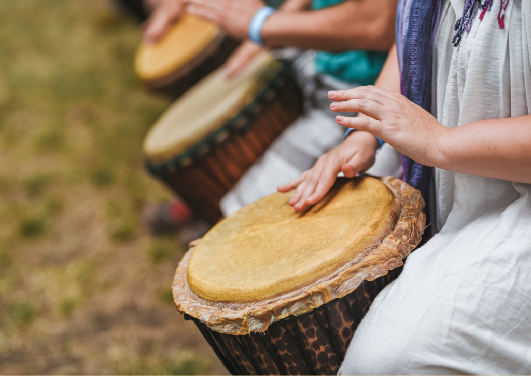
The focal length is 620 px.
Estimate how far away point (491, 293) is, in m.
0.782
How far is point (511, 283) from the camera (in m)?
0.785
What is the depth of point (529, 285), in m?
0.787
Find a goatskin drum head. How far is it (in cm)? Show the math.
Location: (290, 242)
Edges: (188, 282), (396, 200)
Apparent size = sqrt((396 - 188)**2 + (282 - 200)**2) = 224 px
Real size ~ 32.0 cm
Distance from the camera = focal length * real size / apparent size = 620 * 32.0 / 224 = 88.6 cm
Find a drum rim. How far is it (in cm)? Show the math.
Location: (318, 291)
Edges: (180, 312), (424, 223)
Apparent size = sqrt((424 - 180)**2 + (312 - 223)**2) = 260 px
Real size ~ 34.9 cm
Distance from the camera = focal length * real size / apparent size = 620 * 34.9 / 260 = 83.2 cm
